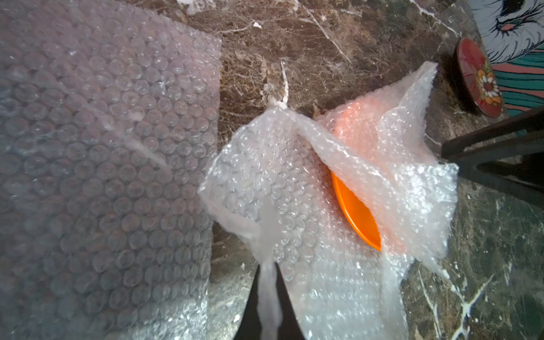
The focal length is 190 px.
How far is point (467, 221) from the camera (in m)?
0.287
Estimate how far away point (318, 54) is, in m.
0.223
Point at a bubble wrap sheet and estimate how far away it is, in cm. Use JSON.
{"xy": [378, 159], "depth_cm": 15.4}
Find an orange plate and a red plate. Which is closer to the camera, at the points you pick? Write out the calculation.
Orange plate: at (357, 214), depth ≈ 15.7 cm
Red plate: at (475, 66), depth ≈ 40.0 cm
Depths: 15.7 < 40.0
Closer: orange plate
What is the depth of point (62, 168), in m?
0.109
